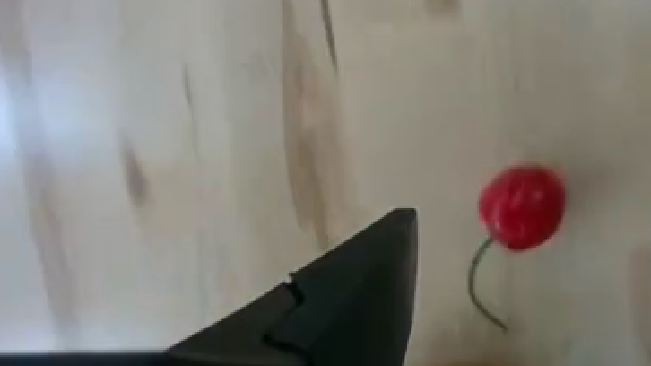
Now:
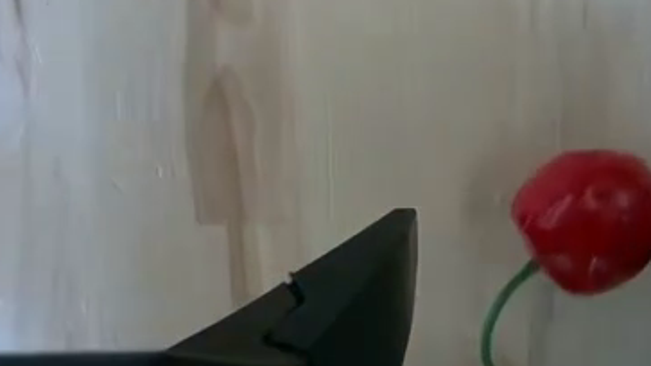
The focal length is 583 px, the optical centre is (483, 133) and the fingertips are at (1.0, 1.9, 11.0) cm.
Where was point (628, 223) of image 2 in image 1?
[544, 211]
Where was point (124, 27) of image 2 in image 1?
[249, 107]
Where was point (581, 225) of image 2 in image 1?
[517, 213]
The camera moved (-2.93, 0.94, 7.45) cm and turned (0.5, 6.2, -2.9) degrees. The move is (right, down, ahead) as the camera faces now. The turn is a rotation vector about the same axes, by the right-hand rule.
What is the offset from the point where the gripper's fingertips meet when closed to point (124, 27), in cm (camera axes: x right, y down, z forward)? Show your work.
In image 1: (249, 107)
Lens distortion: small
With the camera's turn undone = (249, 107) rotated by (-0.5, -6.2, 2.9) degrees = (174, 97)
Parallax in y = 97 - 27 = 70 px
Pixels from centre = 97 - 133 = -36 px
Depth = (focal length × move down - pixels from centre × move ahead) / parallax = (583 × 0.94 - (-36) × 7.45) / 70 = (548.02 - (-268.2)) / 70 = 816.22 / 70 = 11.7 cm
Right of the camera = (x - centre x) × depth / focal length = (124 - 483) × 11.7 / 583 = -7.2 cm
Down from the camera = (y - centre y) × depth / focal length = (27 - 133) × 11.7 / 583 = -2.1 cm
From the fingertips = (right, down, depth) - fingertips = (-7.2, -2.1, 11.7) - (1.0, 1.9, 11.0) = (-8.2, -4.0, 0.7) cm
Between the fingers? no
